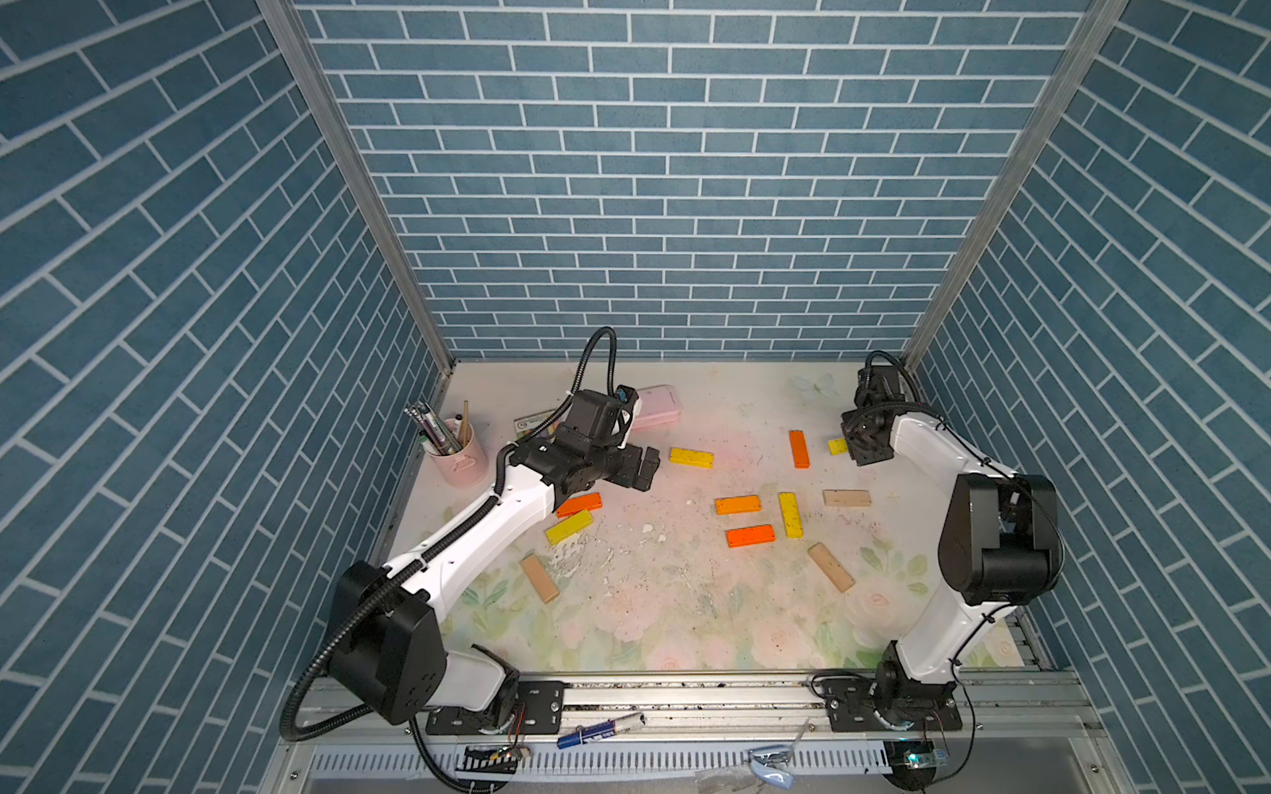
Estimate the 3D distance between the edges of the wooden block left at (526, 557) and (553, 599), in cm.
9.4
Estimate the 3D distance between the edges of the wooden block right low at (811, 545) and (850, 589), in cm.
9.8
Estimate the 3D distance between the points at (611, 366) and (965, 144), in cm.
75.9
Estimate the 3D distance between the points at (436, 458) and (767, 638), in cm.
69.0
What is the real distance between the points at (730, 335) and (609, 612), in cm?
69.7
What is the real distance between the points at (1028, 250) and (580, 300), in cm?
88.8
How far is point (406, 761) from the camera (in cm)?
71.2
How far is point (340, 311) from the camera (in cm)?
86.2
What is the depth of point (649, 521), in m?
0.956
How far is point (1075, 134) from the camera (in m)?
0.783
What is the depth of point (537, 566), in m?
0.892
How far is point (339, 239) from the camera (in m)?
0.864
